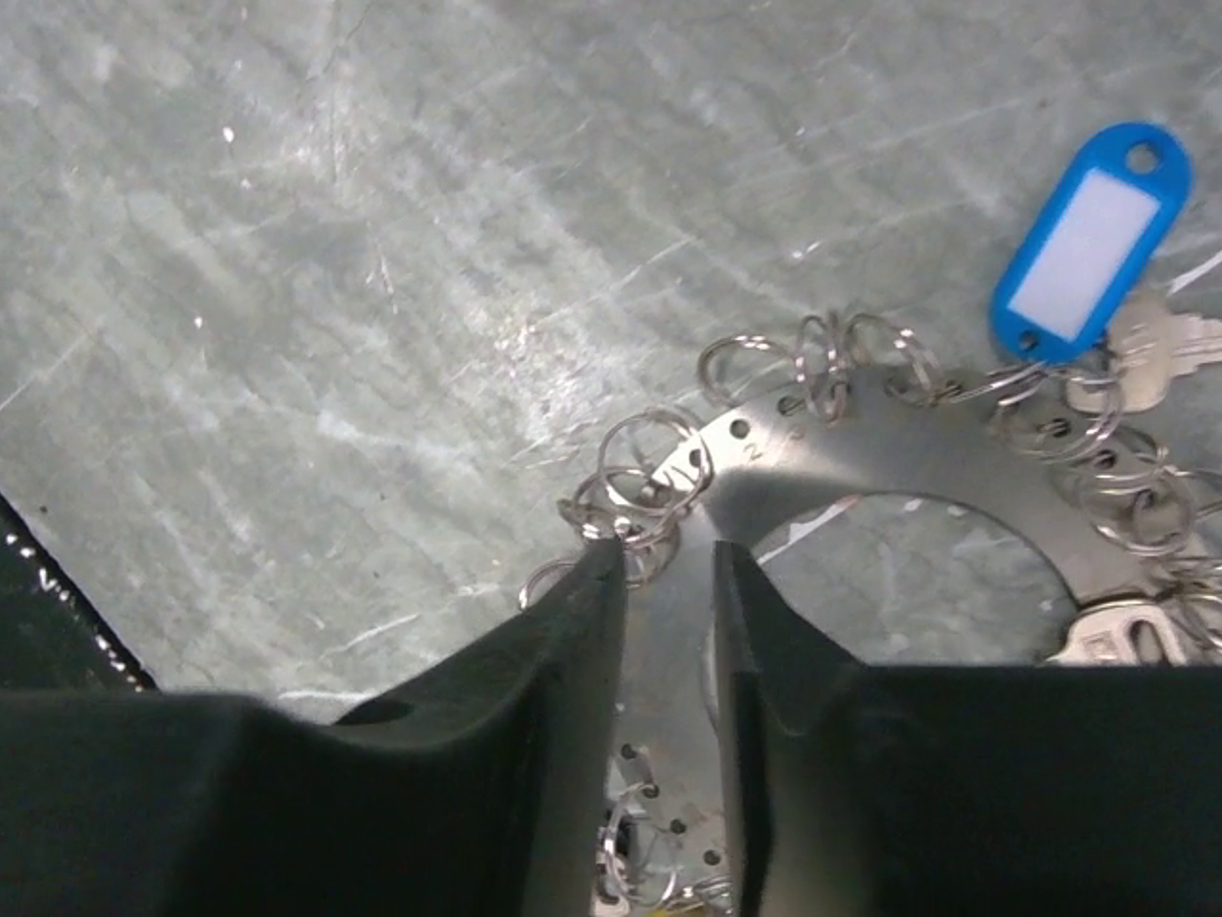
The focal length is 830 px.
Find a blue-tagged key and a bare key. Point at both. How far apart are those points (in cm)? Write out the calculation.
Blue-tagged key: at (1117, 199), depth ≈ 15.6 cm
Bare key: at (1161, 342), depth ≈ 16.4 cm
Offset in the image plane ≈ 2.9 cm
Depth offset = 16.4 − 15.6 = 0.8 cm
Total distance = √(offset in the image plane² + depth offset²) = √(2.9² + 0.8²) = 3.0 cm
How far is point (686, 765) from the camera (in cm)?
20.2
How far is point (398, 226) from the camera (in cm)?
18.5
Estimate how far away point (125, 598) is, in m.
0.22
